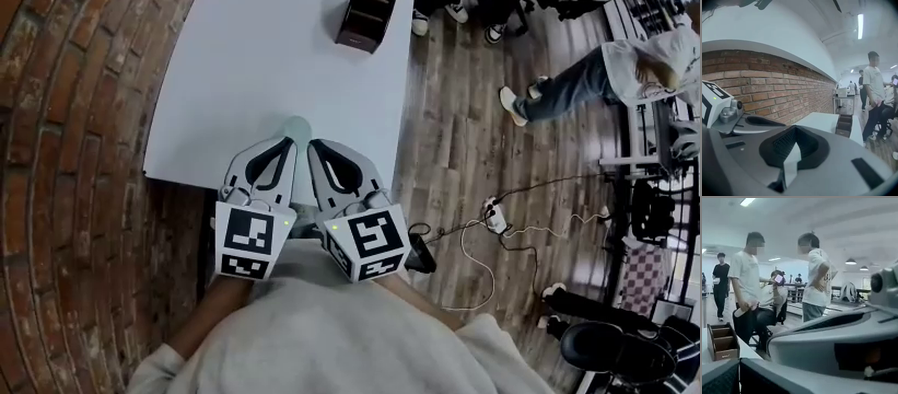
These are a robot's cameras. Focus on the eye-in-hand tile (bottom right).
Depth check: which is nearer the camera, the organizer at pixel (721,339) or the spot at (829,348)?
the spot at (829,348)
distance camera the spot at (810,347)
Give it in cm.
about 8.4cm
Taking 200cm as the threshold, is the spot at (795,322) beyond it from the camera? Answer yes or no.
yes
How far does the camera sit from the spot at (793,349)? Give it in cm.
about 8.9cm
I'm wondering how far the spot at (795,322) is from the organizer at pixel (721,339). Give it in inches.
about 120.3in
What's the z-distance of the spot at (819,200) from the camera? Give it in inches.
about 125.2in
